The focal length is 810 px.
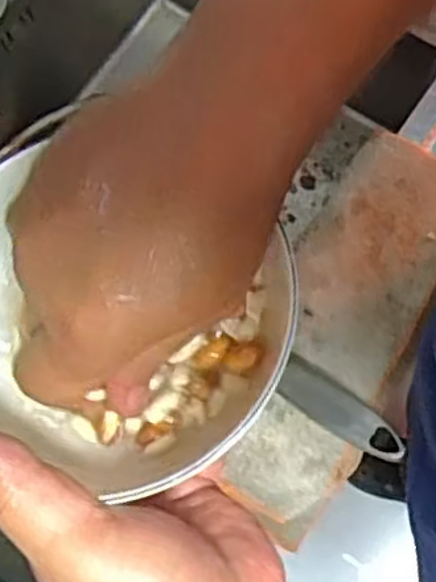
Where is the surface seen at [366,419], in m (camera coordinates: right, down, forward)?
(0.099, 0.085, 0.532)

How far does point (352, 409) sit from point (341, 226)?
168mm

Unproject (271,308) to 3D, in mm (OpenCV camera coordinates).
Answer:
(22, 7, 328)

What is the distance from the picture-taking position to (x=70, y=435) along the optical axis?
0.332 meters

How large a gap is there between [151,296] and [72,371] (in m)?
0.041

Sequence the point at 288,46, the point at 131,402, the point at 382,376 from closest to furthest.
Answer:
the point at 288,46 < the point at 131,402 < the point at 382,376

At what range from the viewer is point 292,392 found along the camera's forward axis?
22.63 inches

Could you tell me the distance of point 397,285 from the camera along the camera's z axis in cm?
63.2

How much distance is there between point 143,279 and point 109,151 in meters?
0.042

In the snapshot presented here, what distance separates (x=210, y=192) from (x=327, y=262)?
39.6cm

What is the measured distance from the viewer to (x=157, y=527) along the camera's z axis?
0.911ft

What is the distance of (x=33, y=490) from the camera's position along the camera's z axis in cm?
26.4

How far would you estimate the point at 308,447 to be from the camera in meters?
0.611

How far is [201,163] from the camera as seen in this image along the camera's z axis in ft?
0.829

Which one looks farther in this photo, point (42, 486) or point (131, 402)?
point (131, 402)

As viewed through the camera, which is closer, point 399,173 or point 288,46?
point 288,46

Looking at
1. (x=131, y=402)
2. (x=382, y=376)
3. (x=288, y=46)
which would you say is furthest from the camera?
(x=382, y=376)

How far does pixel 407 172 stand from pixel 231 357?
376 mm

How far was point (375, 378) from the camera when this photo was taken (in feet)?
2.016

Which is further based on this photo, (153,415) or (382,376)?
(382,376)

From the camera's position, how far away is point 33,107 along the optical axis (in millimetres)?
926

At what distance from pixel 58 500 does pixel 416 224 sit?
44.7 centimetres

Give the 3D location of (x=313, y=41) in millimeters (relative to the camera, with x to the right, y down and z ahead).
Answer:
(30, -78, 252)
